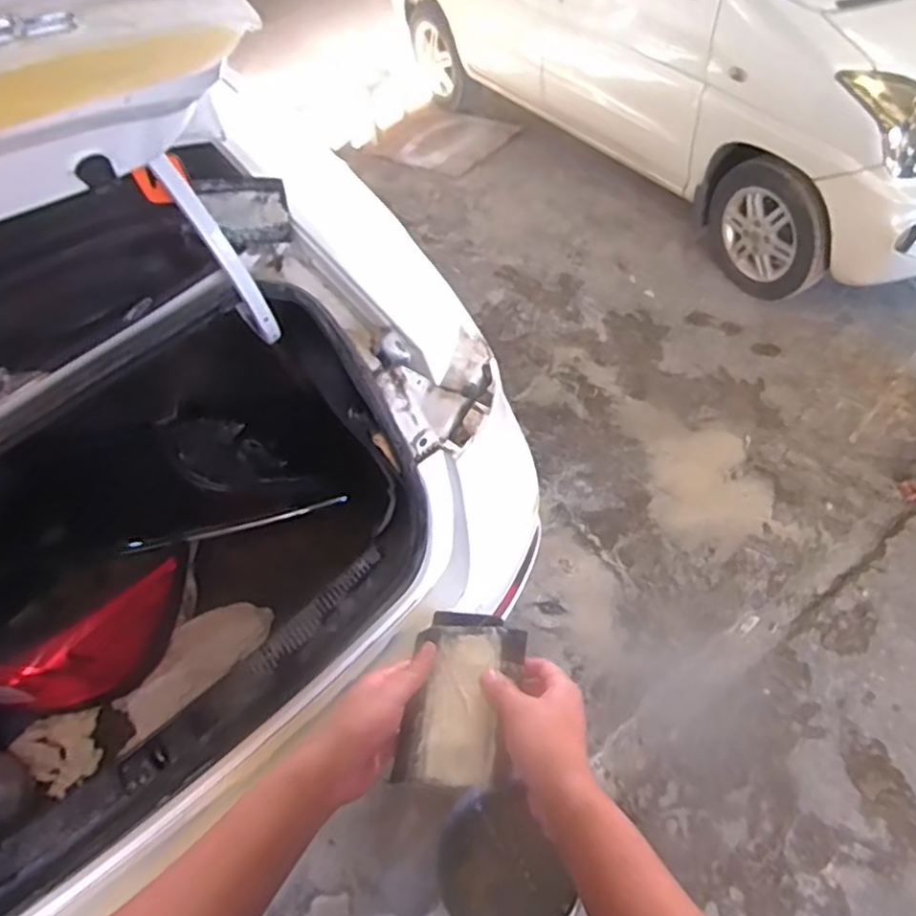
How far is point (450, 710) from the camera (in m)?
0.606
